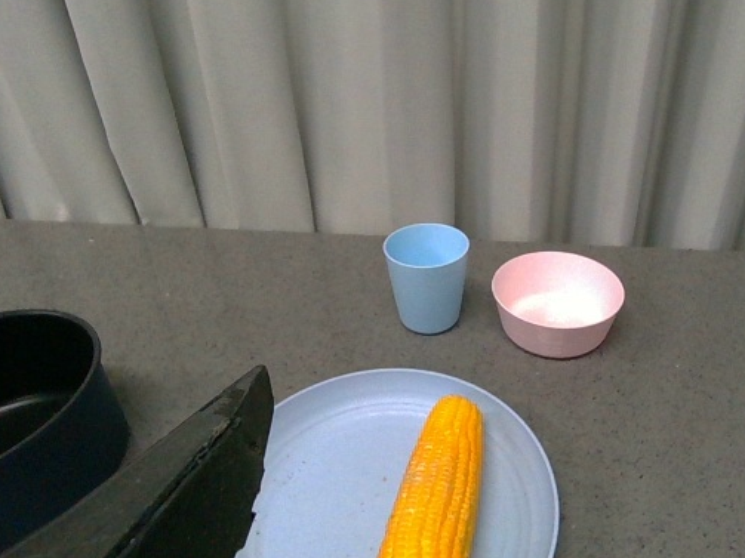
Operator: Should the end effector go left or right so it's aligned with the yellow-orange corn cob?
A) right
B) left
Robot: B) left
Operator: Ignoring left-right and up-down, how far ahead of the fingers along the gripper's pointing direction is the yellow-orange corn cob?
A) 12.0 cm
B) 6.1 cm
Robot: A) 12.0 cm
